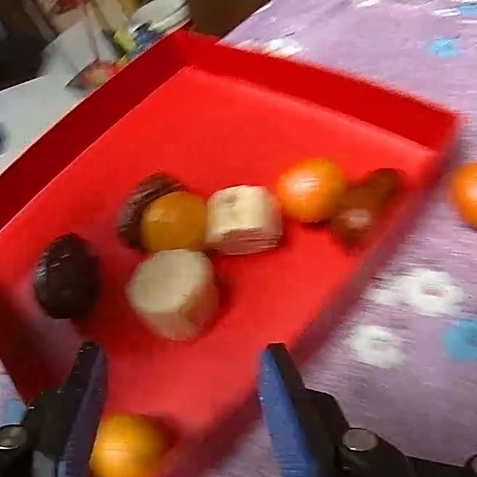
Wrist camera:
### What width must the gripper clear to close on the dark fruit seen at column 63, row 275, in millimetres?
33 millimetres

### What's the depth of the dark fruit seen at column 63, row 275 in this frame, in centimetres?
22.0 centimetres

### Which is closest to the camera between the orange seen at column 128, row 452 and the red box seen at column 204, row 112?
the orange

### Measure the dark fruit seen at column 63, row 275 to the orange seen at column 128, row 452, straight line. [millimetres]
102 millimetres

